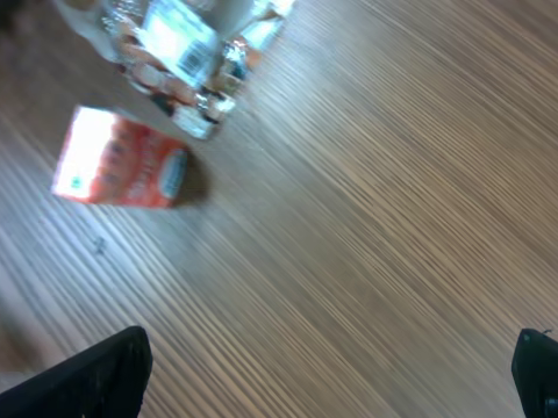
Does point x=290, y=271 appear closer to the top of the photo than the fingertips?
yes

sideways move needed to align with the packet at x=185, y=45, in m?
left by 0.099 metres

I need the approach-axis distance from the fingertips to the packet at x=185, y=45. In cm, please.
19.9 centimetres

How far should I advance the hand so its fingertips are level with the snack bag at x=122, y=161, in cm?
13.4 centimetres

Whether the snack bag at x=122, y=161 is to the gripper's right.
no

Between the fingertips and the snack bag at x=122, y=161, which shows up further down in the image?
the fingertips

